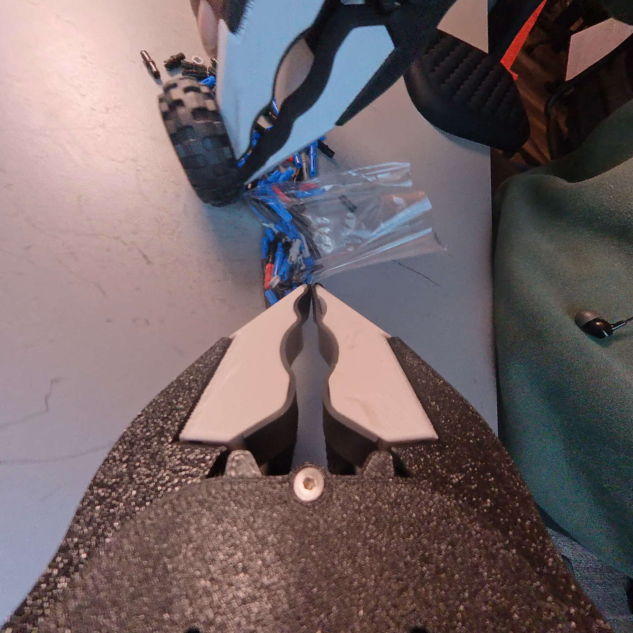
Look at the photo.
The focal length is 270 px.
Operator: Camera-to-point at [471, 340] range?
Robot: 0.220 m.
Operator: Camera-to-point at [181, 80] range?
Robot: 0.120 m.
Operator: Camera-to-point at [406, 110] range?
Robot: 0.266 m.
Operator: Camera-to-point at [440, 102] range?
Robot: 0.263 m.
